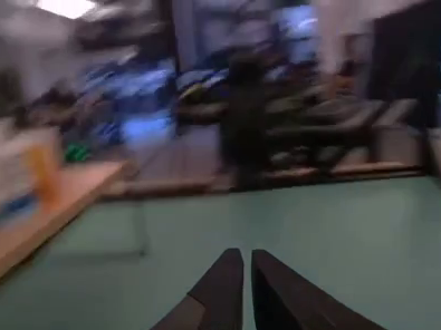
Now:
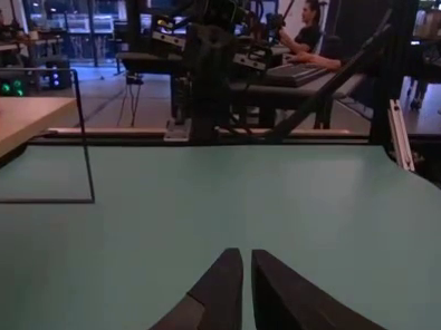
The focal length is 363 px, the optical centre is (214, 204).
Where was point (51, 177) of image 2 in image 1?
[110, 233]
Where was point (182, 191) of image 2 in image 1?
[229, 238]
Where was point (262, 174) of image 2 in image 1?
[307, 215]
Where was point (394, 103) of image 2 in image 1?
[440, 131]
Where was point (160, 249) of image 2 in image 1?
hidden
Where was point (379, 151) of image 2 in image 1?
[427, 182]
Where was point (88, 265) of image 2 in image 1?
[143, 316]
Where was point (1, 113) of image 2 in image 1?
[64, 184]
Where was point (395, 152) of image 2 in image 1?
out of view
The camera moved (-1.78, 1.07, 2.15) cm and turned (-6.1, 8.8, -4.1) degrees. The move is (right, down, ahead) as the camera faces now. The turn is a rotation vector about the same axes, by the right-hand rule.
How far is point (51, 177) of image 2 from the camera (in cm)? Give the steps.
In image 1: (110, 233)
Lens distortion: small
Corrected for the turn = (110, 233) rotated by (6.1, -8.8, 4.1) degrees = (46, 185)
Disparity in y = 185 - 177 = 8 px, too small to triangulate
Depth ≈ 59.4 cm
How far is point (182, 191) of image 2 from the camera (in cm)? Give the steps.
In image 1: (229, 238)
Lens distortion: small
Corrected for the turn = (229, 238) rotated by (6.1, -8.8, 4.1) degrees = (172, 198)
Disparity in x = 172 - 182 = -10 px
Pixels from centre = 172 - 214 = -42 px
Depth = (focal length * move right - pixels from centre * move ahead) / disparity = (363 * (-1.78) - (-42) * 2.15) / (-10) = (-646.14 - (-90.3)) / (-10) = -555.84 / (-10) = 55.6 cm
